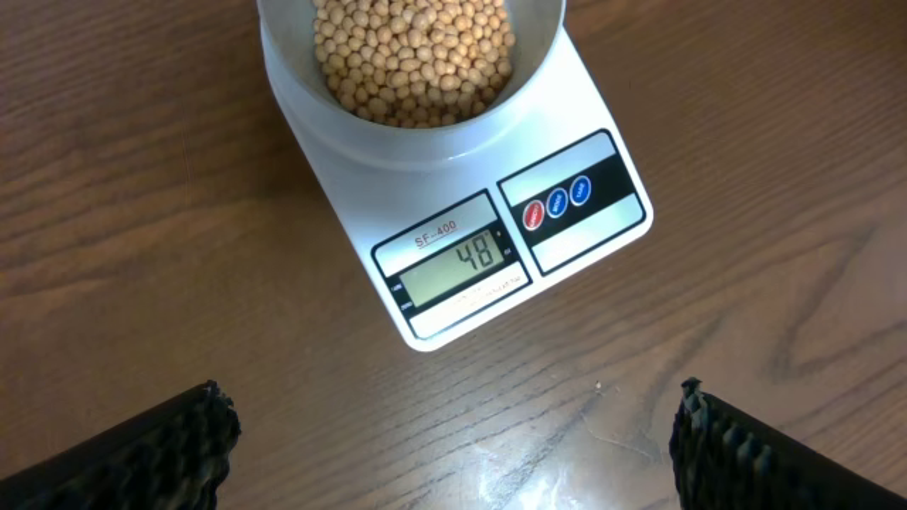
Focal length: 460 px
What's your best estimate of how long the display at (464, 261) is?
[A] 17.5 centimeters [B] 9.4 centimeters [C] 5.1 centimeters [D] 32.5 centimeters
C

